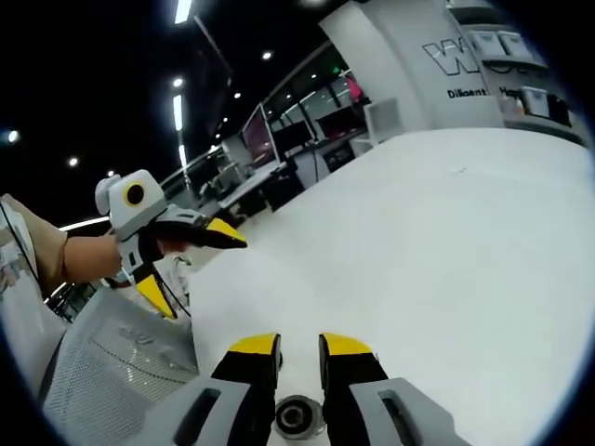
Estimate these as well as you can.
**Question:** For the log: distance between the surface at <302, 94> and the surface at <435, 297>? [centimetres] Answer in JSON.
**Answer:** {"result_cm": 404.4}

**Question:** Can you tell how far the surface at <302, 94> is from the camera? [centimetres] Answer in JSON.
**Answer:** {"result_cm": 307.6}

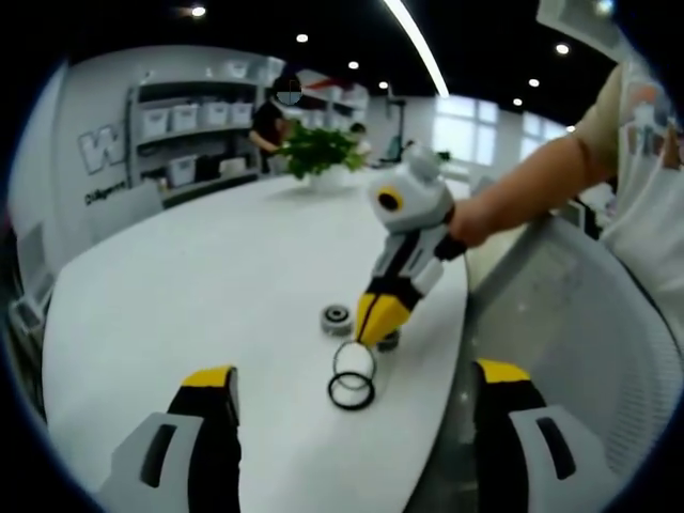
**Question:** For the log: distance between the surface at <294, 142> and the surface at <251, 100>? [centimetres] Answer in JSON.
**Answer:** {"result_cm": 226.8}

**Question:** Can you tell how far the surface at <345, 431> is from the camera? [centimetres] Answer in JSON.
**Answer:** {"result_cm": 16.5}

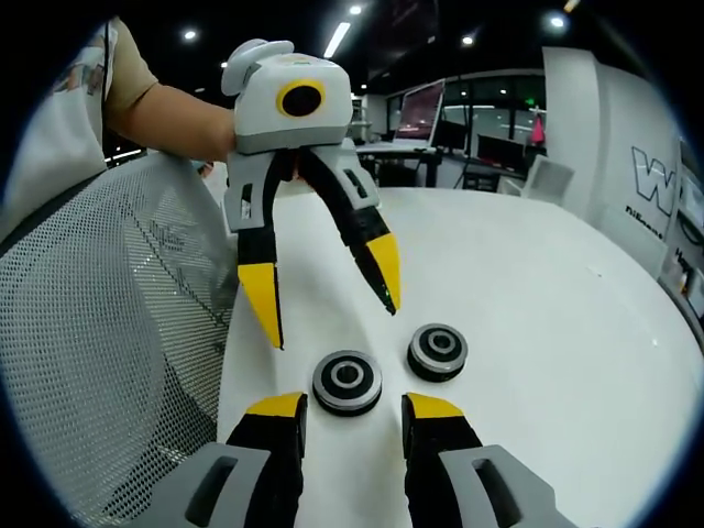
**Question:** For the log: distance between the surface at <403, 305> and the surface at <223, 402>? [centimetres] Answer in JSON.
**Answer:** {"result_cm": 17.0}

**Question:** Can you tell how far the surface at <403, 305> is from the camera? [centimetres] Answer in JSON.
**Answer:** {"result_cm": 21.0}

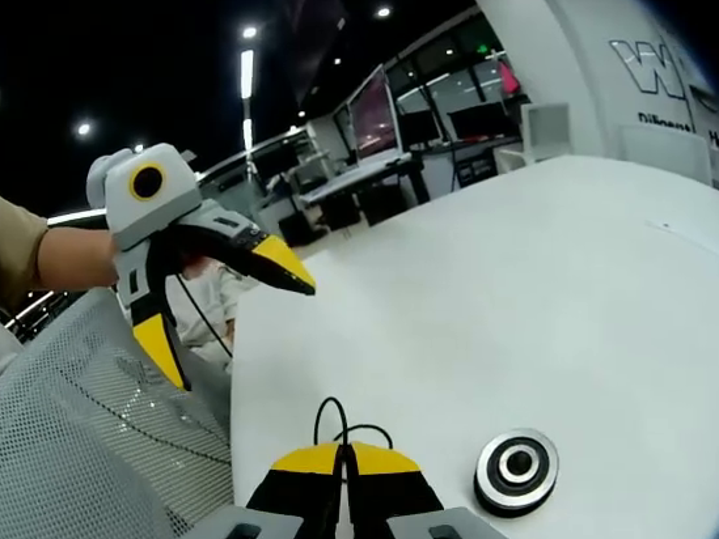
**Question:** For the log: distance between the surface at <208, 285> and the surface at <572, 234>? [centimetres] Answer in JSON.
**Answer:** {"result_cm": 92.5}

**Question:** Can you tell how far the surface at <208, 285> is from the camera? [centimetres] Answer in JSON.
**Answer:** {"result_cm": 80.0}

